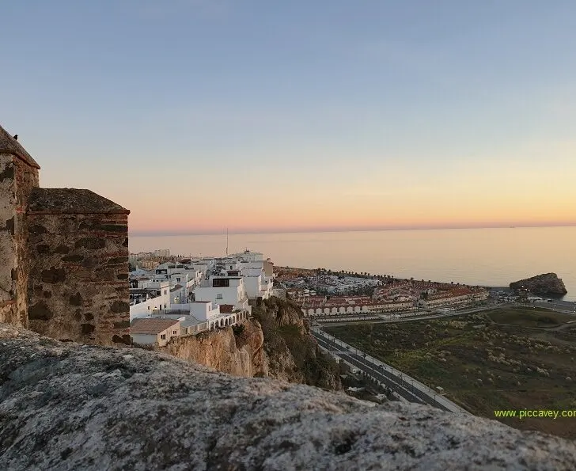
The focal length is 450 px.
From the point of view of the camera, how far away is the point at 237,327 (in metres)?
23.0

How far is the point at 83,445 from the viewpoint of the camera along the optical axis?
1.56 meters

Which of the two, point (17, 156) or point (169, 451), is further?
point (17, 156)

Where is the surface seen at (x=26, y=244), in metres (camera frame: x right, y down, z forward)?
(-2.50, 0.08, 4.28)

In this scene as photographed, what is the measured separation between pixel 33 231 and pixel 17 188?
1.54 ft

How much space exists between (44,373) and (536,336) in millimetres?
44118

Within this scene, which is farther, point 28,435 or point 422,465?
point 28,435

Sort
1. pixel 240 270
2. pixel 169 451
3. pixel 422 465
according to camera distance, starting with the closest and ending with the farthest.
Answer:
pixel 422 465, pixel 169 451, pixel 240 270

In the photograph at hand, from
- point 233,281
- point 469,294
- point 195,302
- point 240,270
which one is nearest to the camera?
point 195,302

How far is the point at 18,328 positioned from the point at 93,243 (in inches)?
50.6

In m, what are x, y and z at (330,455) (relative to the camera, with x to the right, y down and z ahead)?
(0.11, 0.60, 1.22)

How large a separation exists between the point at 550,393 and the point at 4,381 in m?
27.5

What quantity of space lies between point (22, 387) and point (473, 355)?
33.9 m

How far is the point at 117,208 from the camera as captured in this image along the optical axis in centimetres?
452

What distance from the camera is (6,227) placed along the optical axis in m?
3.95

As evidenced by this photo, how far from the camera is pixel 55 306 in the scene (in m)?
4.37

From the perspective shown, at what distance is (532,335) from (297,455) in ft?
147

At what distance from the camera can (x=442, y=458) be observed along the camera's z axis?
1110 millimetres

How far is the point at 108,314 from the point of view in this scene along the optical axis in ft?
14.7

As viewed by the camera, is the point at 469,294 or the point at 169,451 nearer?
the point at 169,451

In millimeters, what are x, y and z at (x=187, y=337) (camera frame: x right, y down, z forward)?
(-4247, 4331, 19000)

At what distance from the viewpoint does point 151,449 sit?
4.69ft

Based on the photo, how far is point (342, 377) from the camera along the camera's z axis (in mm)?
27031
